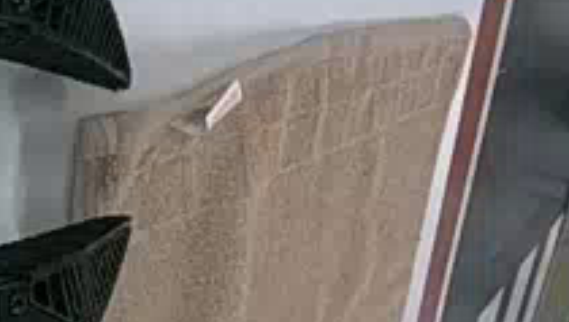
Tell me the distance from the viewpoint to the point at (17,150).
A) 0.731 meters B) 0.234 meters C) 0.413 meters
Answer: B
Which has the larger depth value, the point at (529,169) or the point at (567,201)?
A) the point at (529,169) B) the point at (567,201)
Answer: B
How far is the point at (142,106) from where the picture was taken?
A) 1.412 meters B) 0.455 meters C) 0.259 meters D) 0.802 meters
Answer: C
